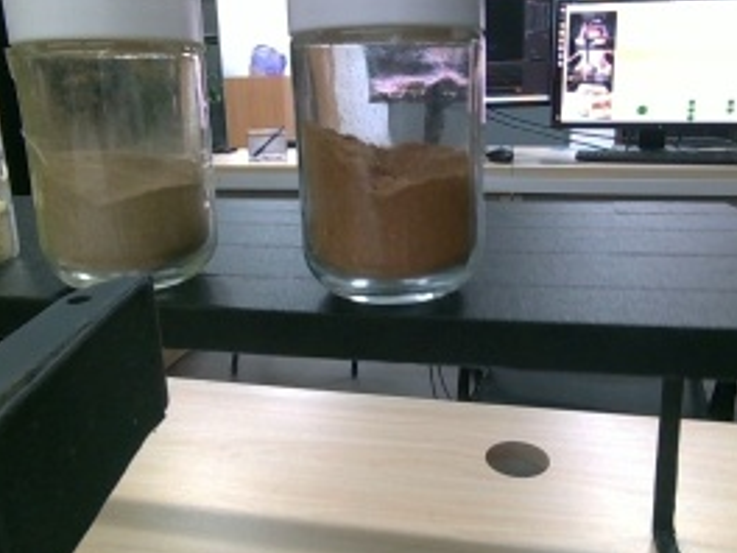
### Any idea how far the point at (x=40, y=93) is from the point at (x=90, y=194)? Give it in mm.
approximately 33 millimeters

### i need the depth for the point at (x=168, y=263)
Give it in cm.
approximately 20.8 centimeters

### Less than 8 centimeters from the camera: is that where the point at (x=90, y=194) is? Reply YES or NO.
NO

